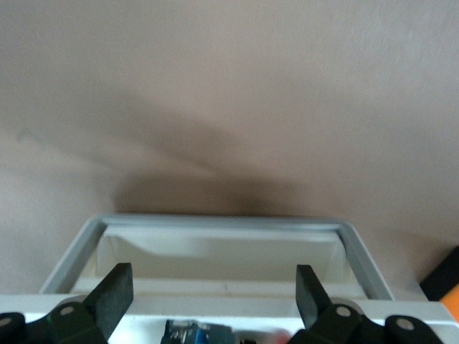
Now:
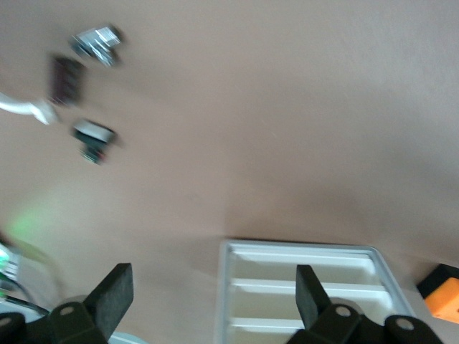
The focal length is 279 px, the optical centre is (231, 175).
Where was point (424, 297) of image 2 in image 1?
[433, 299]
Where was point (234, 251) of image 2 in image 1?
[108, 231]
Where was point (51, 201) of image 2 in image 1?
out of view
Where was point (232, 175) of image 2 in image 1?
[78, 88]
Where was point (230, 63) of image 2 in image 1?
out of view
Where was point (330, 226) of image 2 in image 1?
[271, 184]
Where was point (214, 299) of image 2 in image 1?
hidden
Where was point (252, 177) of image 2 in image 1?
[113, 90]
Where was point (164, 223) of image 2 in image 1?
out of view
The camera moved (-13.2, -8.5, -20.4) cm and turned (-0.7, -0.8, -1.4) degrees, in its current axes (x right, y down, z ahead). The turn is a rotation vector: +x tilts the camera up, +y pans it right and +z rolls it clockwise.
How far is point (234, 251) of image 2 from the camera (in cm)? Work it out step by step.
Match in image 1: (108, 231)
Lens distortion: small
Without the rotation = (108, 231) rotated by (0.7, 0.8, 1.4) degrees = (112, 224)
Shift in x = 112 − 234 = -122 px
Pixels from centre = 112 − 231 = -119 px
Depth = (focal length × move right − pixels from centre × move ahead) ÷ shift = (279 × (-13.2) − (-119) × (-20.4)) ÷ (-122) = (-3682.8 − 2427.6) ÷ (-122) = -6110.4 ÷ (-122) = 50.1 cm
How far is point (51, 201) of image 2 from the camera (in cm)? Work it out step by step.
Match in image 1: out of view, so can't triangulate
Estimated depth ≈ 50.5 cm
